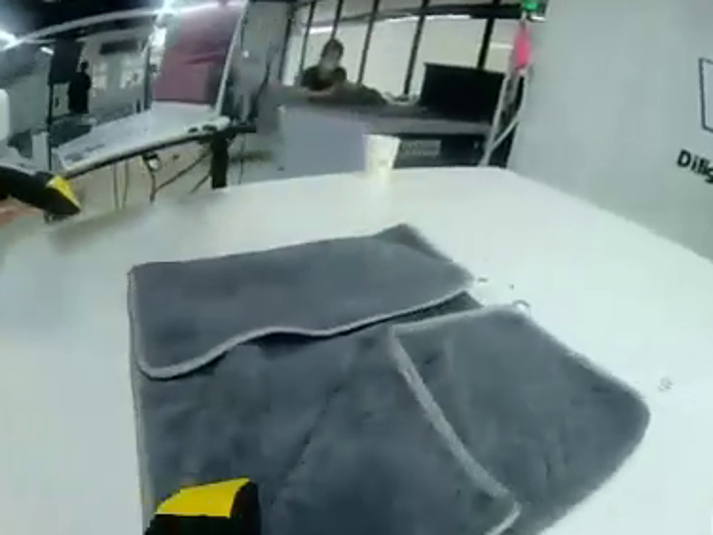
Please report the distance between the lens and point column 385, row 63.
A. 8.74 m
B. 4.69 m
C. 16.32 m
B

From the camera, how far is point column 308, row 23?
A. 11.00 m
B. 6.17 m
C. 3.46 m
B

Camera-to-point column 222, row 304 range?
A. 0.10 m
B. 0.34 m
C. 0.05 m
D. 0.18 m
B

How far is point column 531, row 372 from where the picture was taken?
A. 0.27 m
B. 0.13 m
A

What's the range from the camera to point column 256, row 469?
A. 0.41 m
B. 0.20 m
B

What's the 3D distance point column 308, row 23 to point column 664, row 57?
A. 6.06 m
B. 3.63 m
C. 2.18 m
A

